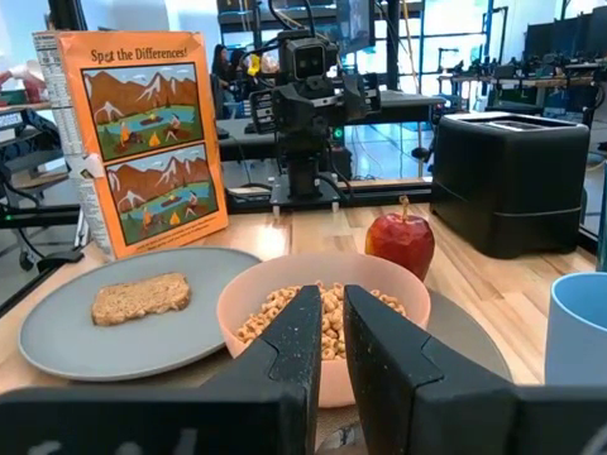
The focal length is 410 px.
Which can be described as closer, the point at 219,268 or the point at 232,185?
the point at 219,268

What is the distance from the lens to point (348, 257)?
416 millimetres

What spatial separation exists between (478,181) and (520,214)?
0.229ft

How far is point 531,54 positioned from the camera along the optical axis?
5118 mm

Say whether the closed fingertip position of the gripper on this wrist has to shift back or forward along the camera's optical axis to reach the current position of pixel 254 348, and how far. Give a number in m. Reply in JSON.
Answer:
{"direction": "back", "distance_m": 0.039}

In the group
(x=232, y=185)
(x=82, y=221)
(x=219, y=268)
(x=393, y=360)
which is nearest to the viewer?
(x=393, y=360)

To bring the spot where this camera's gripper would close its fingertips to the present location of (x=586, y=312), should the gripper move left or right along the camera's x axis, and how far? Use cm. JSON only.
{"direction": "right", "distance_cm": 18.6}

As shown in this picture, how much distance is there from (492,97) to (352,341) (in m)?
5.595

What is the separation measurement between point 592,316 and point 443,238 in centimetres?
33.1

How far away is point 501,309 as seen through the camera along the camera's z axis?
431 millimetres

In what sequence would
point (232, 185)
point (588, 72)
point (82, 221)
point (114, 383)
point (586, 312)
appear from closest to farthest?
point (586, 312) < point (114, 383) < point (82, 221) < point (232, 185) < point (588, 72)

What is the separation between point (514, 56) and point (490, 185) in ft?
18.554

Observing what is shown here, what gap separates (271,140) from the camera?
1.192 m

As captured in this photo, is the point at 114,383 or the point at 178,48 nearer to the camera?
the point at 114,383

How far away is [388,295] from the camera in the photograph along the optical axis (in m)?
0.385

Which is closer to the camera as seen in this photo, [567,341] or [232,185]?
[567,341]

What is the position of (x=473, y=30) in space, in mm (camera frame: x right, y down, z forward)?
(2087, -2411, 5067)

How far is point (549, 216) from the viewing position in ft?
1.709

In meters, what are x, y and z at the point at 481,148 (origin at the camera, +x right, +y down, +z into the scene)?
(0.233, -0.104, 0.544)

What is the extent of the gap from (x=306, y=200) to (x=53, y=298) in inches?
16.84

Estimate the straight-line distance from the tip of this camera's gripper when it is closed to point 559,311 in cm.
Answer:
20.4

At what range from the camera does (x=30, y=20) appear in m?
4.559

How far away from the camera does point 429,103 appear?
1.209 m

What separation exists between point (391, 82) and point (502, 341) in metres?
1.440

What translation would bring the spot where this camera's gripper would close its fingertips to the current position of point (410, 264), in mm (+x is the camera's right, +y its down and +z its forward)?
(104, 20, 327)

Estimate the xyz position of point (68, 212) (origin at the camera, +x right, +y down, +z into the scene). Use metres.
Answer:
(-0.453, -0.028, 0.784)

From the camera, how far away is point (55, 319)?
426 millimetres
